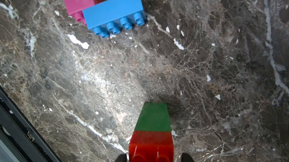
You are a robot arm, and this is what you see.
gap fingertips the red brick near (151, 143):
0.6 inches
